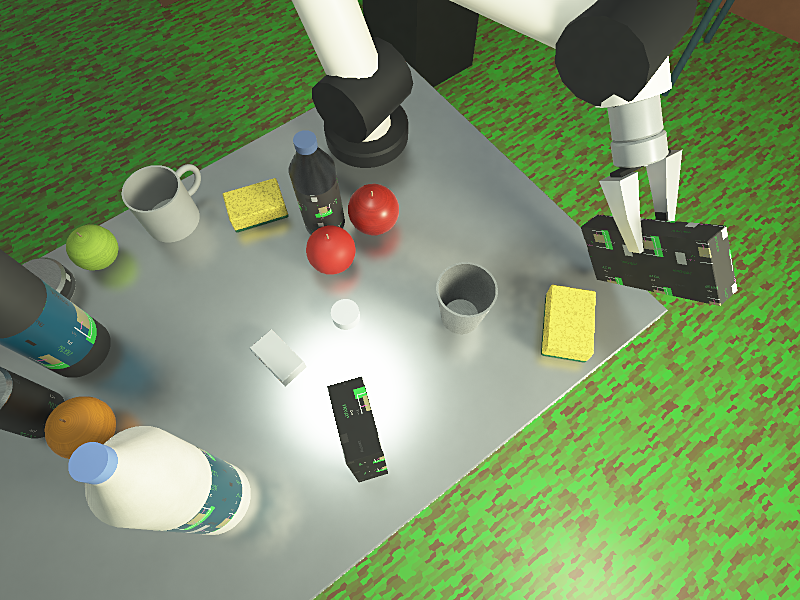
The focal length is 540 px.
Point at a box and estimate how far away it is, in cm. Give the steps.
Position in the image: (357, 429)
Endpoints: (339, 435), (375, 425)
Apparent span = sqrt((375 - 339)^2 + (435 - 425)^2) = 37 px
True span ≈ 3.9 cm
Depth = focal length * true span / apparent span = 540 * 3.9 / 37 = 56.9 cm
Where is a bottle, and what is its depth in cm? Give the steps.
Position in the image: (160, 483)
Endpoints: (155, 530), (163, 430)
Apparent span = sqrt((163 - 155)^2 + (530 - 430)^2) = 100 px
True span ≈ 9.1 cm
Depth = focal length * true span / apparent span = 540 * 9.1 / 100 = 49.1 cm
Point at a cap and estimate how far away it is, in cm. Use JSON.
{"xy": [345, 314], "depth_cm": 78.4}
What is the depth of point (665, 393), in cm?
165.0
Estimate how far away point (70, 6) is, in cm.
241.5
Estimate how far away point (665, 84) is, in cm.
60.5
